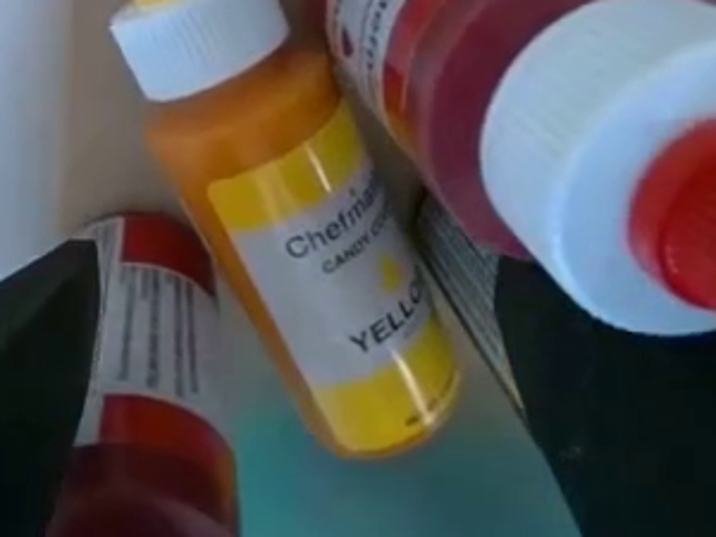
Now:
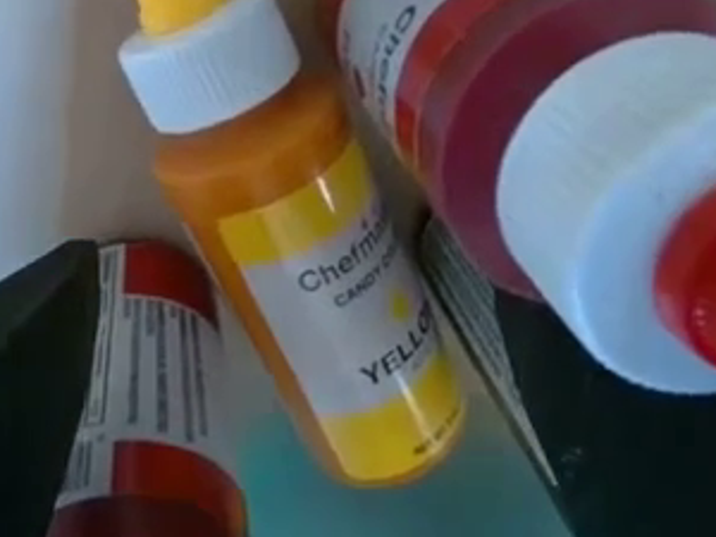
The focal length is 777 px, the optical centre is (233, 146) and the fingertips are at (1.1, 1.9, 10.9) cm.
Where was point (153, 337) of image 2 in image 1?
[148, 301]
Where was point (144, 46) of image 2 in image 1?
[135, 14]
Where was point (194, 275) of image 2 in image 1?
[192, 248]
